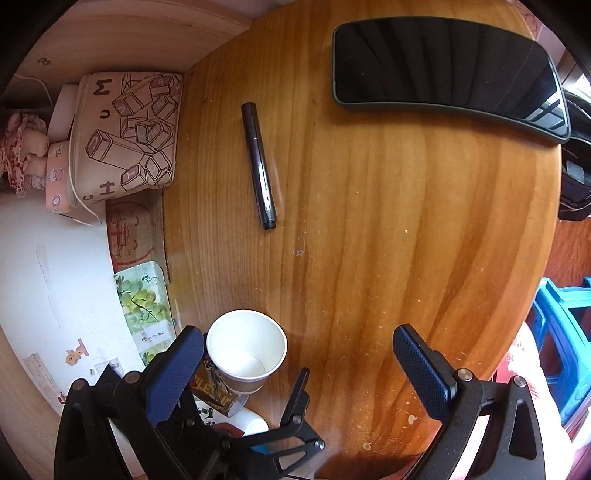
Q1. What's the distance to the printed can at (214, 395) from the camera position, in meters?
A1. Looks like 0.259m.

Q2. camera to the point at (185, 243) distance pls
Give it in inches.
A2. Maybe 11.5in.

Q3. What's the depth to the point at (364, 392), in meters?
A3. 0.168m from the camera.

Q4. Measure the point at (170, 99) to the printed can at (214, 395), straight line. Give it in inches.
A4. Approximately 16.5in.

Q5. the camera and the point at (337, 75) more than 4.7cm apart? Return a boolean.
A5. true

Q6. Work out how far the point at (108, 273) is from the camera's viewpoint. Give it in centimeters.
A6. Somewhere near 33.0cm.

